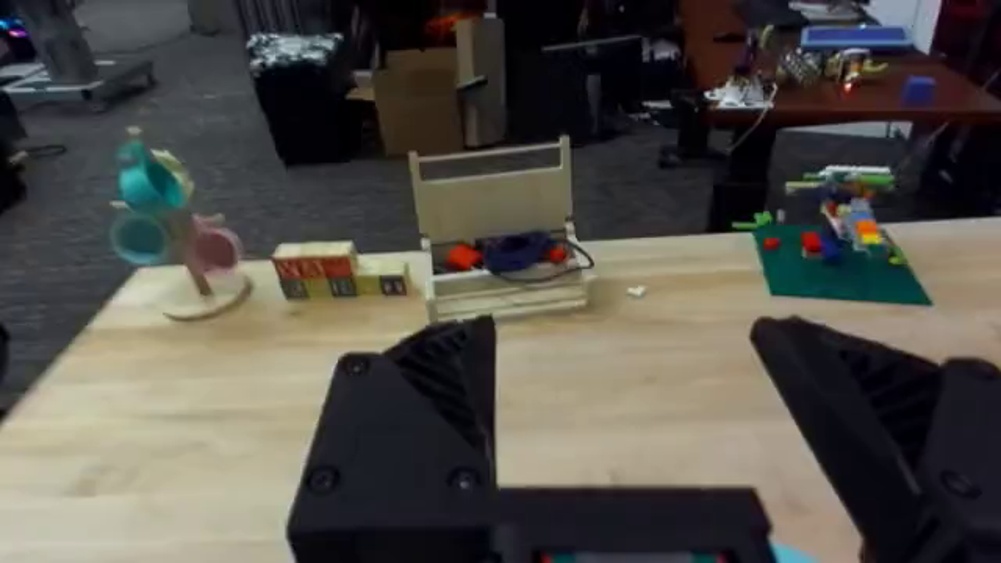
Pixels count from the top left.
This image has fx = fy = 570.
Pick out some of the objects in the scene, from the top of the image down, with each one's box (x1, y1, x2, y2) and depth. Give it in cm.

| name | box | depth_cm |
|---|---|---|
| brown desk | [679, 0, 1001, 231] | 159.4 |
| cardboard box | [455, 17, 507, 147] | 308.3 |
| black trash bin | [249, 34, 361, 166] | 308.9 |
| cardboard box | [372, 48, 463, 155] | 314.8 |
| wooden box | [410, 136, 593, 322] | 67.6 |
| brown desk | [0, 219, 1001, 563] | 53.0 |
| colorful toy brick | [801, 231, 821, 255] | 67.8 |
| colorful toy brick | [821, 235, 841, 263] | 66.0 |
| wooden letter block | [321, 256, 353, 278] | 66.9 |
| wooden letter block | [299, 258, 327, 278] | 67.1 |
| wooden letter block | [272, 260, 302, 280] | 67.2 |
| wooden letter block | [355, 274, 383, 296] | 68.7 |
| wooden letter block | [380, 275, 407, 296] | 68.6 |
| wooden letter block | [327, 277, 357, 297] | 68.6 |
| wooden letter block | [303, 277, 332, 299] | 68.6 |
| wooden letter block | [280, 278, 308, 300] | 68.8 |

